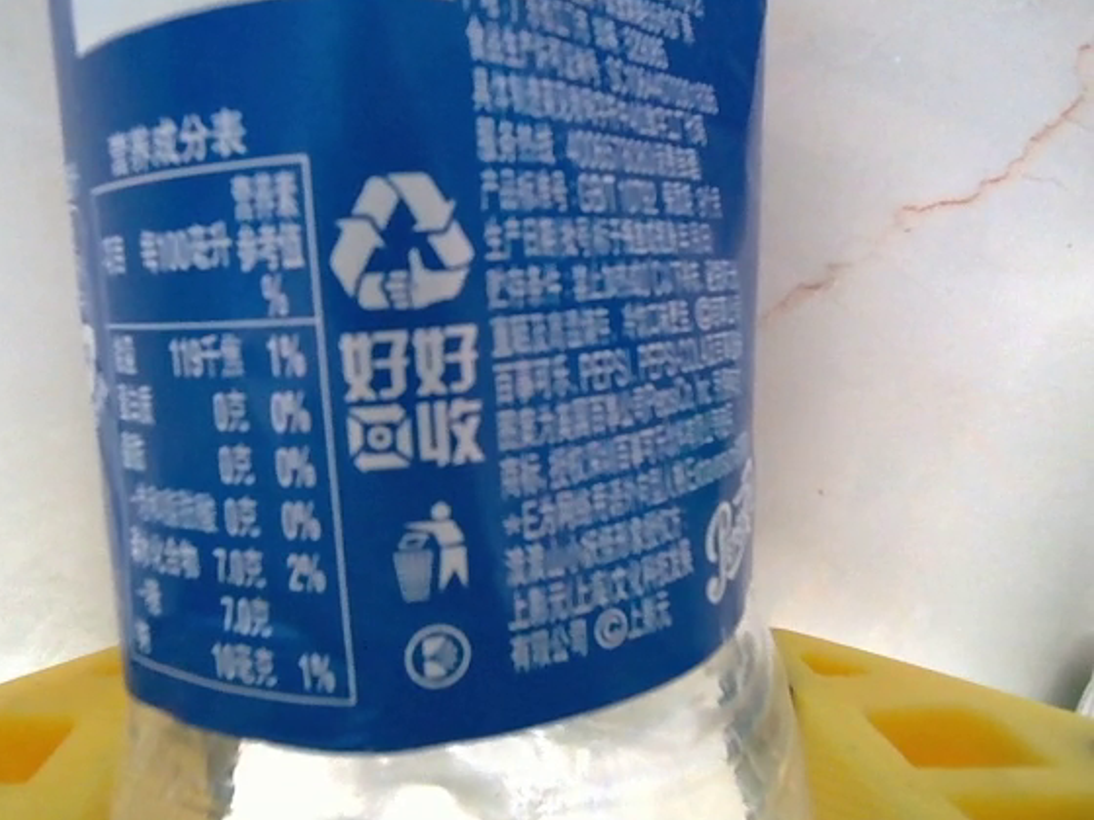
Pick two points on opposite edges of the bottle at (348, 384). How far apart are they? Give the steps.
Real size ≈ 5.7 cm
Endpoints: (93, 398), (752, 362)
Size in the image = √((752 − 93)² + (398 − 362)²) = 660 px
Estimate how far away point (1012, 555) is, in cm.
11.6
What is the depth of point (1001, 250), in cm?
10.9
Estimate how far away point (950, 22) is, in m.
0.104
